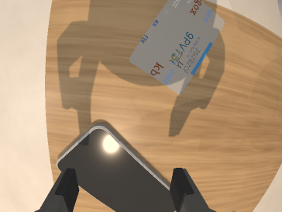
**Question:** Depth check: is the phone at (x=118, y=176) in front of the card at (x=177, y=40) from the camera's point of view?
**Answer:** No.

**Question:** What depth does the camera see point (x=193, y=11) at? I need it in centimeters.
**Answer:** 12.3cm.

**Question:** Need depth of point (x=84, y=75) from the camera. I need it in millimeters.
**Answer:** 129mm.

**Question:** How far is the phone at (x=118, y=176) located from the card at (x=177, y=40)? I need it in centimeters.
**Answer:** 13.7cm.

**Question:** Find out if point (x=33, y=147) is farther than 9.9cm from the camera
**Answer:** Yes.

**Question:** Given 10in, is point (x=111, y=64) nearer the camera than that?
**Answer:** Yes.

